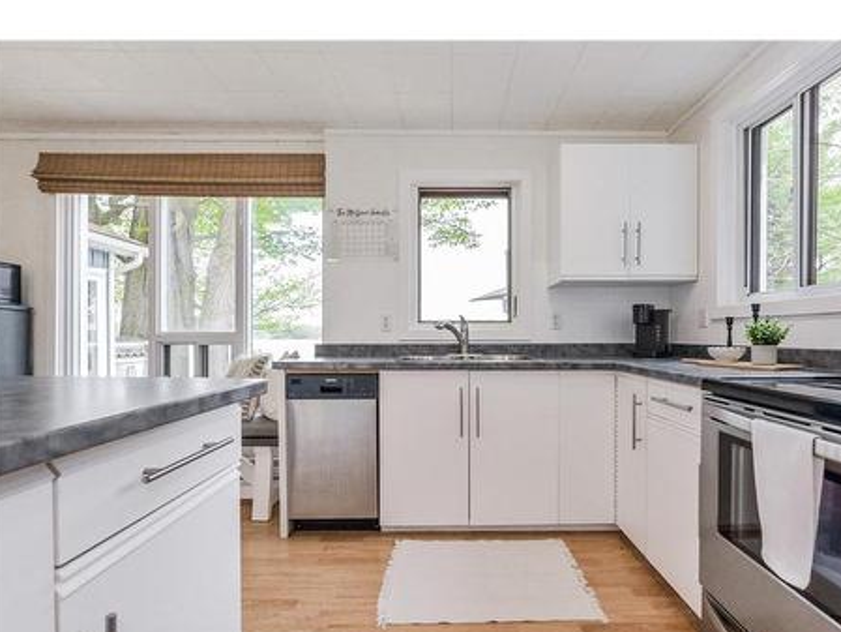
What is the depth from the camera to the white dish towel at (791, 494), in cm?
126.0
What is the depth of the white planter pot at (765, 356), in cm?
215.8
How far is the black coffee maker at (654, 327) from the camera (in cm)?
322.9
